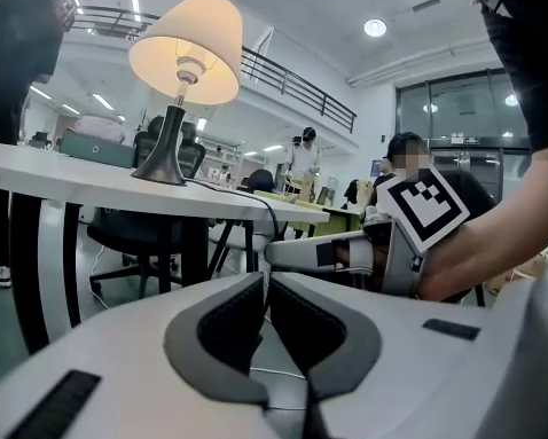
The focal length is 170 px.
the black swivel chair at (135,240) distance from lens - 61 cm
pixel (313,87) depth from viewpoint - 346 cm
the dark balcony railing at (291,87) distance to camera - 323 cm
